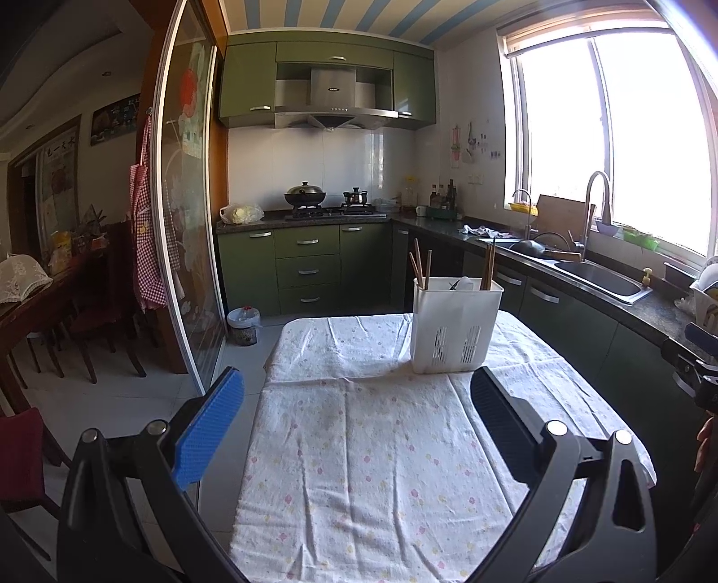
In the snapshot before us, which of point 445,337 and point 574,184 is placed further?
point 574,184

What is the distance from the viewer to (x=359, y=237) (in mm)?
2024

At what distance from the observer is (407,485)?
0.263 meters

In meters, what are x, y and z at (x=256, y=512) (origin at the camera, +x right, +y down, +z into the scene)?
(-0.111, 0.241, 0.218)

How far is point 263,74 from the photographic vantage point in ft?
4.969

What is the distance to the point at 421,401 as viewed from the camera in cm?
40.2

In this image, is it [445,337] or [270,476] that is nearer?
[270,476]

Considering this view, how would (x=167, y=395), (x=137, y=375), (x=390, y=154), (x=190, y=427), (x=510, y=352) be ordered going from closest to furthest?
(x=190, y=427), (x=510, y=352), (x=167, y=395), (x=137, y=375), (x=390, y=154)

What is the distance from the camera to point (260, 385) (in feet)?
4.763

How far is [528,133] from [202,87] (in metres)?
2.108

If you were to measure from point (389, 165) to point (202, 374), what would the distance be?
2323 mm

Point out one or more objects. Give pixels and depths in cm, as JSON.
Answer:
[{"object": "utensil caddy", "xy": [456, 332], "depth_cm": 43.0}]

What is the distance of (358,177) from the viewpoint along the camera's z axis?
7.869ft

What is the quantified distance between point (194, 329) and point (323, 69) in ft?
6.928

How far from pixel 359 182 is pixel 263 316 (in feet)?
4.792

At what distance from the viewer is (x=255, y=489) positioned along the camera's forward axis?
0.247 meters

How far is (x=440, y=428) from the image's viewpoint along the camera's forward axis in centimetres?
34.7

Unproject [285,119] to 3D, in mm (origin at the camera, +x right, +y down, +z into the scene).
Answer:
(-557, -1358, 1788)
